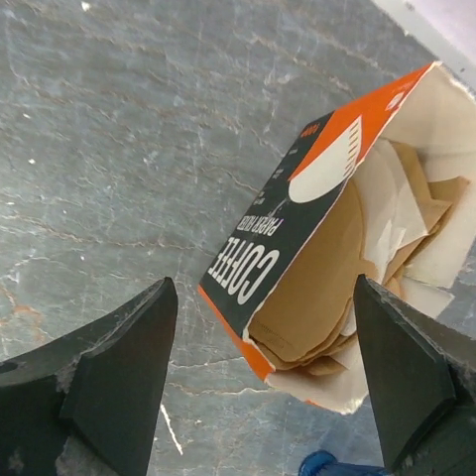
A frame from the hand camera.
- Does the extended centerline of the gripper come within 0.75 inches of the brown paper coffee filter at 297,319? (Y/N)
- N
- depth from camera for the brown paper coffee filter at 297,319
I need it in inches.
- 7.4 inches
